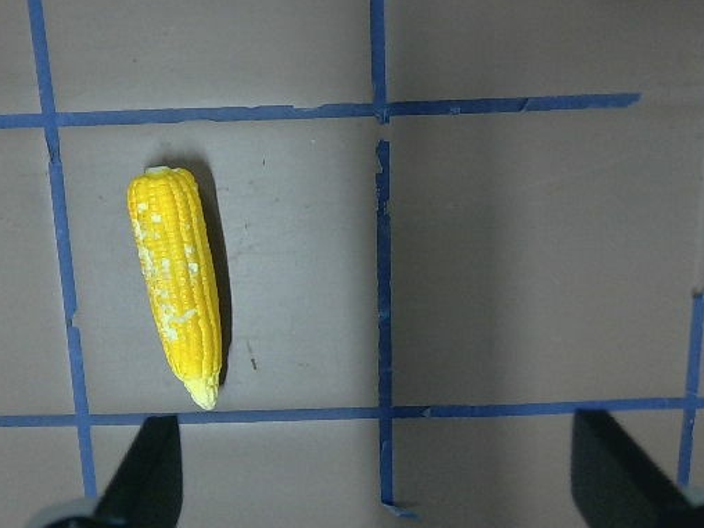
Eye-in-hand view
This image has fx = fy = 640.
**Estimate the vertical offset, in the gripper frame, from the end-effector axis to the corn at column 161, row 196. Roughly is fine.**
Up by 3 centimeters.

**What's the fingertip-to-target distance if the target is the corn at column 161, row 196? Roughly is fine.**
Roughly 30 centimeters.

